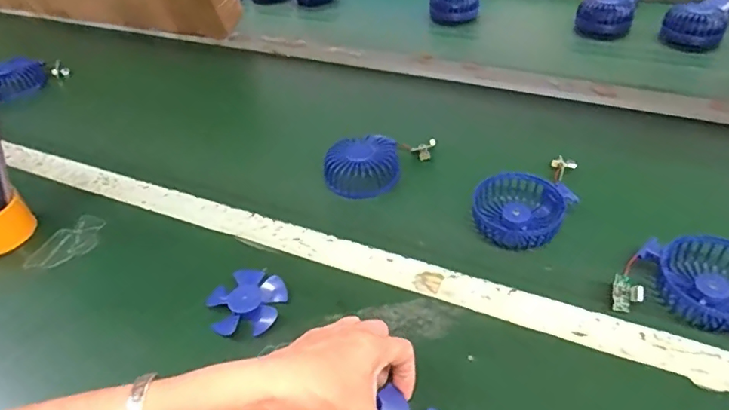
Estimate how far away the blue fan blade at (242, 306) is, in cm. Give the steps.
Opposite edges: (206, 300), (288, 300)
Physical span ≈ 7.6 cm
Span in the image = 288 - 206 = 82 px
Focal length ≈ 520 px
Distance = focal length · physical span / span in the image = 520 · 7.6 / 82 = 48.2 cm
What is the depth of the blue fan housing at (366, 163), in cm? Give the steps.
Opposite edges: (322, 167), (400, 167)
Physical span ≈ 8.9 cm
Span in the image = 400 - 322 = 78 px
Distance = focal length · physical span / span in the image = 520 · 8.9 / 78 = 59.3 cm
